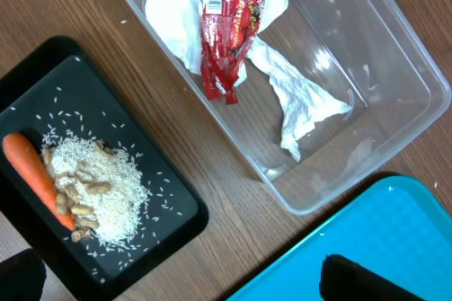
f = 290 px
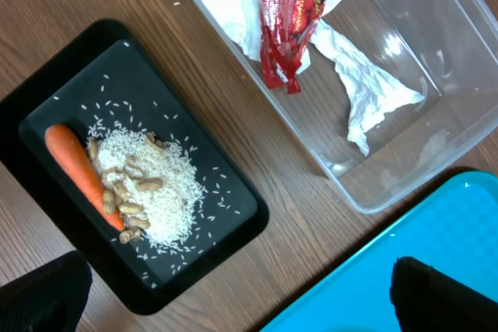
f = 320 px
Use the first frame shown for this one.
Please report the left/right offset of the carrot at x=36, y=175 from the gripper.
left: 17.4 cm

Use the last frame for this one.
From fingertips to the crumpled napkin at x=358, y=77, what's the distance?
approximately 29.4 cm

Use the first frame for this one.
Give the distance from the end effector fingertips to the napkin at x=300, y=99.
approximately 29.3 cm

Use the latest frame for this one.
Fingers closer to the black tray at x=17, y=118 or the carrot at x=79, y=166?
the carrot

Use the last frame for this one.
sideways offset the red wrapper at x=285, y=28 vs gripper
right: 4.3 cm

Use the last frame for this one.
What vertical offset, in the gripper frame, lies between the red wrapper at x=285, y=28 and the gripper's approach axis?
up: 4.8 cm

